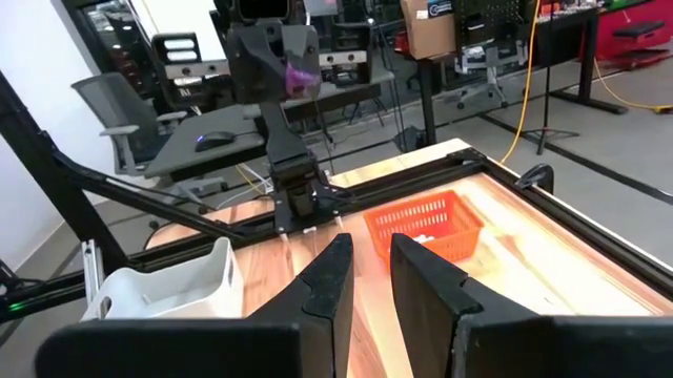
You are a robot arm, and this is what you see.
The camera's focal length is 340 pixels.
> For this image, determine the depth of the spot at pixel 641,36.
I'd say 3.103 metres.
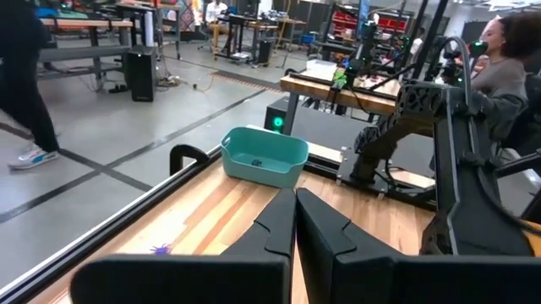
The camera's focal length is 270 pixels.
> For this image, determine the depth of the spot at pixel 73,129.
I'd say 2.546 metres.
